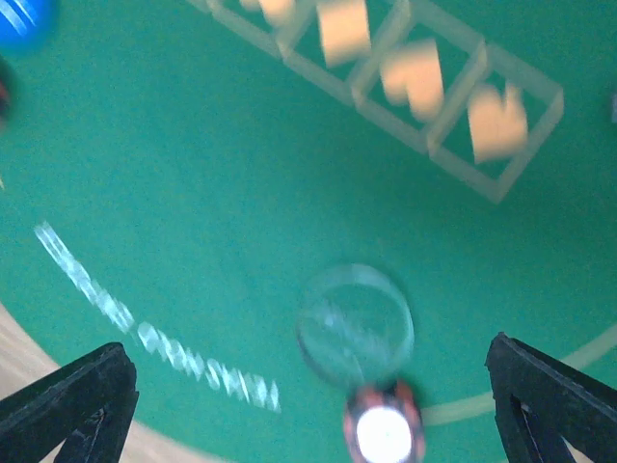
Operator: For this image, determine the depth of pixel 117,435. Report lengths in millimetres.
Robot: 86 millimetres
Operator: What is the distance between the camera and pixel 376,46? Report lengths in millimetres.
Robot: 190 millimetres
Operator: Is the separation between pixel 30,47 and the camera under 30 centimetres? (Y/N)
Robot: Y
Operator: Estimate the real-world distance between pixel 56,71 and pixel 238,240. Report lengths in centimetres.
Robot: 13.8 centimetres
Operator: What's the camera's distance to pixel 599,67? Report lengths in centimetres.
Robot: 18.1 centimetres
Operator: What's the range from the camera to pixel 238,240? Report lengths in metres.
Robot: 0.203 metres
